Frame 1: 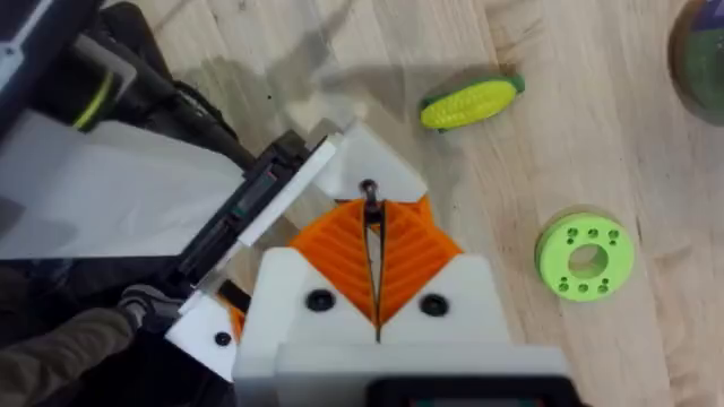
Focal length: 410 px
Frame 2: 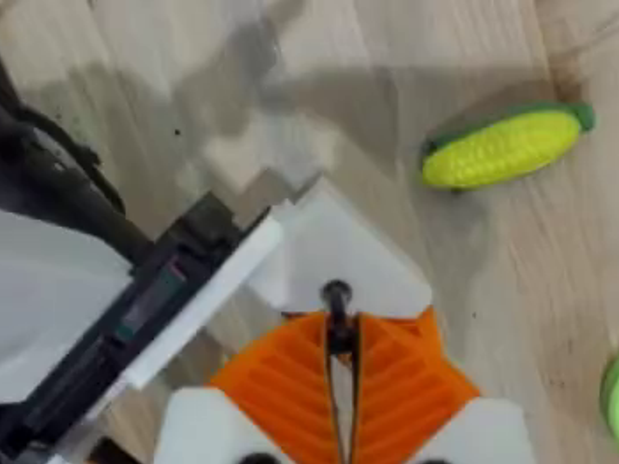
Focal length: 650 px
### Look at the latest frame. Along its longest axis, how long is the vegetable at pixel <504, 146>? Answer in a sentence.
From one end to the other, the vegetable at pixel <504, 146> is roughly 94 mm.

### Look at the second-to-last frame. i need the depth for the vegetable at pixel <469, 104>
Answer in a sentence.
Seen from the camera, the vegetable at pixel <469, 104> lies at a depth of 356 mm.

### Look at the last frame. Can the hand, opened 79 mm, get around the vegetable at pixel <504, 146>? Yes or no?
Yes

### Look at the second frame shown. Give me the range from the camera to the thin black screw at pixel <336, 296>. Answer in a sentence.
Along the camera's viewing axis, the thin black screw at pixel <336, 296> is 205 mm out.

